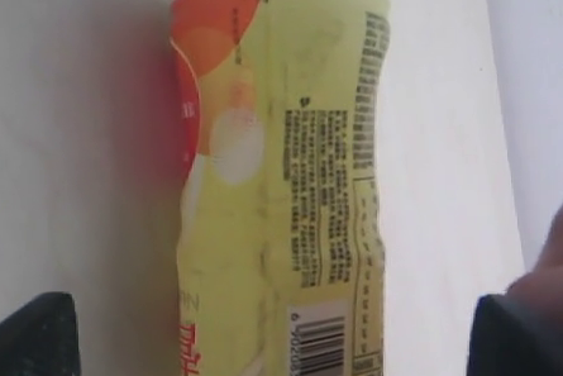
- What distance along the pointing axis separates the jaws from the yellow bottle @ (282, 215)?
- About 4.5 cm
